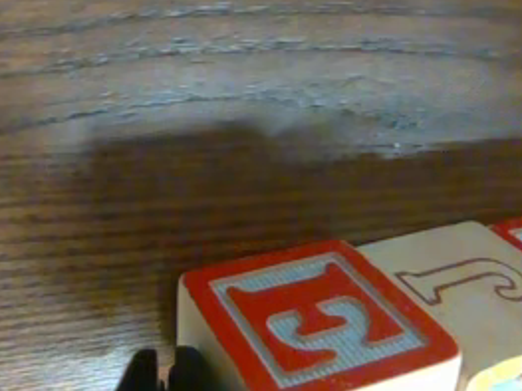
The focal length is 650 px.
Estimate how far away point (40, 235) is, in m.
0.09
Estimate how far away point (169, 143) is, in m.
0.09
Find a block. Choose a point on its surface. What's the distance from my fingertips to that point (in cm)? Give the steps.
Where the fingertips would meet: pixel (166, 382), depth ≈ 9.5 cm
Block: pixel (326, 352), depth ≈ 8.4 cm
Forward = object depth - fingertip depth = 8.4 - 9.5 = -1.1 cm
Right of the fingertips ≈ 2.1 cm
Down from the fingertips ≈ -0.8 cm
Distance = √(forward² + right² + down²) = √((-1.1)² + 2.1² + (-0.8)²) = 2.5 cm
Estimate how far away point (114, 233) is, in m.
0.09
